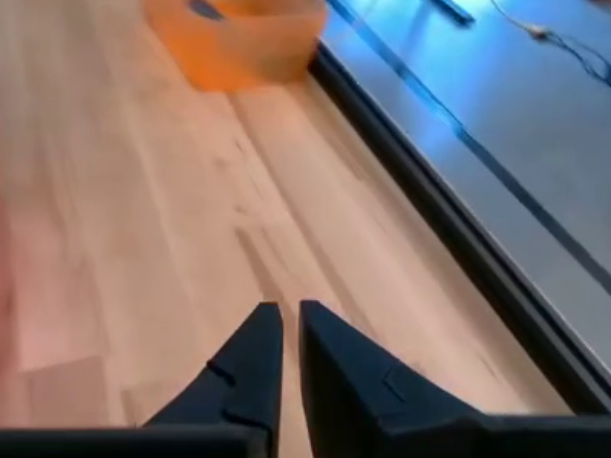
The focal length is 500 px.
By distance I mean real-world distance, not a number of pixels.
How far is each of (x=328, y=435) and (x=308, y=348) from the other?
1.5 centimetres

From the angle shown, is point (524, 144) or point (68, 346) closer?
point (68, 346)

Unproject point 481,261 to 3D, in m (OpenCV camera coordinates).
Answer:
(0.113, 0.021, 0.341)

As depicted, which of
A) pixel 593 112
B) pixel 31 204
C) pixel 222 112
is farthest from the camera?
pixel 593 112

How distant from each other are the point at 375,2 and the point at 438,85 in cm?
87.2

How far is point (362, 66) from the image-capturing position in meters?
2.447

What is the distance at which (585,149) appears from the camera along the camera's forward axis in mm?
2327

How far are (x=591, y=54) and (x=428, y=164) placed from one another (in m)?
3.275

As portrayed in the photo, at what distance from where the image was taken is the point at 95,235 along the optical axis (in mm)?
295

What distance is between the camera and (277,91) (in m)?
0.455

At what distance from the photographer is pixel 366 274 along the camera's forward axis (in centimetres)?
32.6

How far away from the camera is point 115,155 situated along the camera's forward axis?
34.8 cm

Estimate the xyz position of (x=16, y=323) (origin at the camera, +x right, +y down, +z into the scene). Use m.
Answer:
(-0.152, 0.050, 0.243)

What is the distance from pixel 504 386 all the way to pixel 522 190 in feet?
6.169

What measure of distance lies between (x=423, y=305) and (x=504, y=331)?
0.051 metres

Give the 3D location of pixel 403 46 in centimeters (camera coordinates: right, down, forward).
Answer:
(49.5, -93.9, 266.1)

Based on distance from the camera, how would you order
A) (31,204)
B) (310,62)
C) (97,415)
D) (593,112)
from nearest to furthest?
(97,415), (31,204), (310,62), (593,112)

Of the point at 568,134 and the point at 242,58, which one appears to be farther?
the point at 568,134

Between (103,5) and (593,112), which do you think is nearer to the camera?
(103,5)

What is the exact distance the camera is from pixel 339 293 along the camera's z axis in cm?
31.0

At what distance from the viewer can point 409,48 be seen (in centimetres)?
266.3

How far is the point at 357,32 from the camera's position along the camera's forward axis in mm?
2686

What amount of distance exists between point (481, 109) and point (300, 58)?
2127 millimetres
